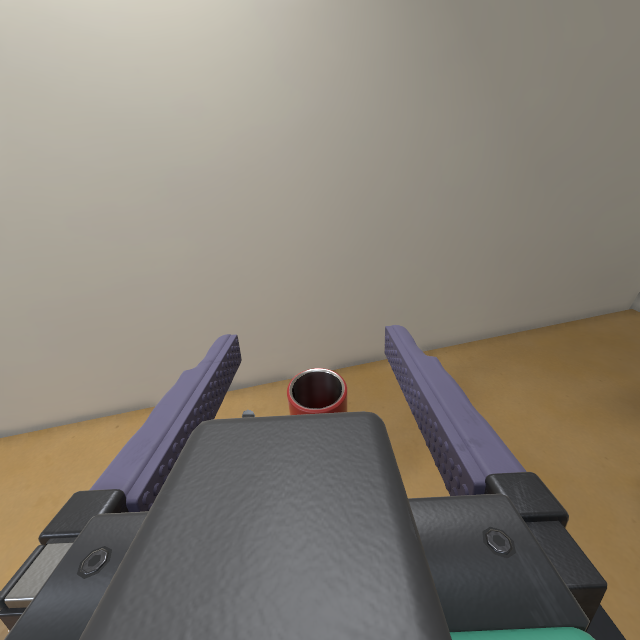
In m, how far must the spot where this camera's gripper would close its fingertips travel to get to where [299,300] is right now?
0.394

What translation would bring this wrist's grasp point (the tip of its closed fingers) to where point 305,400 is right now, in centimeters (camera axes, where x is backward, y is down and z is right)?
(-13.6, 6.9, -1.0)

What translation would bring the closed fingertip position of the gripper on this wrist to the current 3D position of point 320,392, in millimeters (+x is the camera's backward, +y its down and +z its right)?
(-136, 61, 5)

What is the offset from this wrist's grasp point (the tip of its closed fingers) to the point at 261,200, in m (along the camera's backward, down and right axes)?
(-0.283, -0.193, -0.084)

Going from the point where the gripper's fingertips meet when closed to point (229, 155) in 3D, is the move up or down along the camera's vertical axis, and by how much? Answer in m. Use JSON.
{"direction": "up", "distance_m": 0.239}

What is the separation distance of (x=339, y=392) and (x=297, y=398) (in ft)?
0.136

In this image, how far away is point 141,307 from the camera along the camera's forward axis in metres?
0.494

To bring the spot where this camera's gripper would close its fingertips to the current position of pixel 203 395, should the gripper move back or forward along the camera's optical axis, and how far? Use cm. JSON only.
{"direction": "back", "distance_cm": 5.4}

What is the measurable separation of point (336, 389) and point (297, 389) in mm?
38

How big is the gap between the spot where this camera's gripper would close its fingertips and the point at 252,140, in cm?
36.3

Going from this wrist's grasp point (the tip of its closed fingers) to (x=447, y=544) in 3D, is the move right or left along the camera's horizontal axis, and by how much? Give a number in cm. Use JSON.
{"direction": "right", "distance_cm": 2.6}

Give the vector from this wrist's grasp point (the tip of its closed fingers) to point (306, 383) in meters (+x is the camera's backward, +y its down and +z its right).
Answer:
(-0.125, 0.049, -0.009)

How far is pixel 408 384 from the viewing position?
0.402 feet

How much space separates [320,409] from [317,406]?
0.070m

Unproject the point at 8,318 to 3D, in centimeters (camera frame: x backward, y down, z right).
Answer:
(-45.5, -0.2, -47.3)

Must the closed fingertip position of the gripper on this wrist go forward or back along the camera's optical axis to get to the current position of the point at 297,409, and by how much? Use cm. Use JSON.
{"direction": "forward", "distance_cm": 8.5}

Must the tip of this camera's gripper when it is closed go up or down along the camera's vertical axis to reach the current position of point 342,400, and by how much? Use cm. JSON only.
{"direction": "down", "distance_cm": 5.6}

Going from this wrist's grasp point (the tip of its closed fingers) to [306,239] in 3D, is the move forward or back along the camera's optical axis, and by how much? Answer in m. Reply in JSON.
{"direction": "forward", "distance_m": 0.331}

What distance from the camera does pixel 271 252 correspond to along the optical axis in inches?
19.55

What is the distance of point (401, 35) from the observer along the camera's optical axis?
0.386 meters
